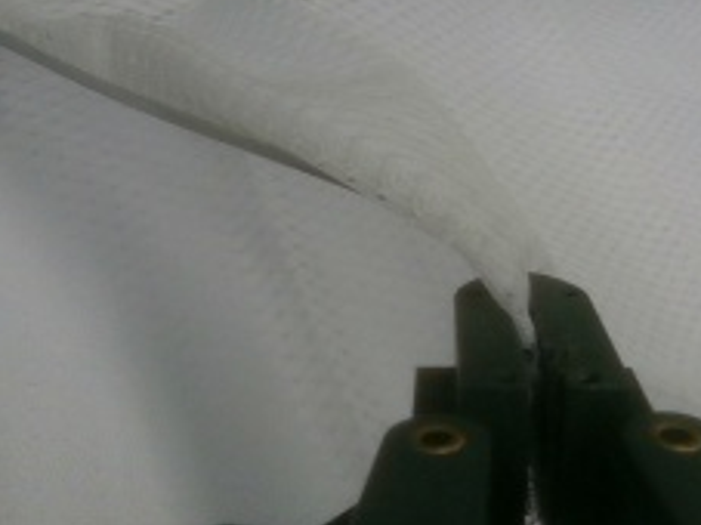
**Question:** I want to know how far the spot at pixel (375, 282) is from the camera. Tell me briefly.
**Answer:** 22 centimetres from the camera.

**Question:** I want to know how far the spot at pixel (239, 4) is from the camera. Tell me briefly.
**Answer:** 26 centimetres from the camera.

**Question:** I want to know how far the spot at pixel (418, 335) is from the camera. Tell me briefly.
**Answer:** 21 centimetres from the camera.

